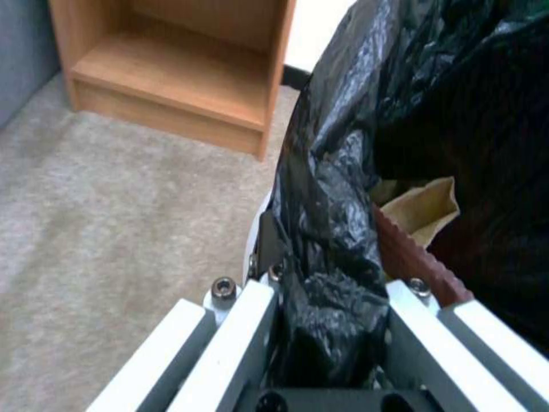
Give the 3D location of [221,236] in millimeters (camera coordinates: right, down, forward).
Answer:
(-90, 40, 477)

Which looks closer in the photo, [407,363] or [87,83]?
[407,363]

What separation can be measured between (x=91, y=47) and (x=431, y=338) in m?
0.707

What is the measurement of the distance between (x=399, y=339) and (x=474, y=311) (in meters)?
0.024

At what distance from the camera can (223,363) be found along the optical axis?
6.8cm

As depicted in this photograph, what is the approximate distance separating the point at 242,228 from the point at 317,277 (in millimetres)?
420

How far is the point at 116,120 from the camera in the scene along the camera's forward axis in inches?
22.63

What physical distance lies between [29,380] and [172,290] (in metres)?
0.162

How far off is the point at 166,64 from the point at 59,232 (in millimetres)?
350

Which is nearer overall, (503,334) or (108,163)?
(503,334)

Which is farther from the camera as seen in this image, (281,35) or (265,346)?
(281,35)

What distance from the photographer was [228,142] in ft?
2.000

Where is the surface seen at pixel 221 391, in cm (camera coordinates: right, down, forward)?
(-1.2, 3.1, 6.2)

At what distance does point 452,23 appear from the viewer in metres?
0.117

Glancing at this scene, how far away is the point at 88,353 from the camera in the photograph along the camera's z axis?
32.6cm

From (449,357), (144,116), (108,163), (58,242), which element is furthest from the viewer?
(144,116)

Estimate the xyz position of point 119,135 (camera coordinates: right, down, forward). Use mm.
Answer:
(-307, -102, 551)

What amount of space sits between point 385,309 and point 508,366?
0.029 meters

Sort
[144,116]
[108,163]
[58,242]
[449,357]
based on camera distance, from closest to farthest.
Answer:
[449,357] < [58,242] < [108,163] < [144,116]

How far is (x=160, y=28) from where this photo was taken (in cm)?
71.8

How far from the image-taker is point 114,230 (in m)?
0.428

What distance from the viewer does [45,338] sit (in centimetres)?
32.3

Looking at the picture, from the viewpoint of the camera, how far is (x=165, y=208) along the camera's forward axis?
0.479m
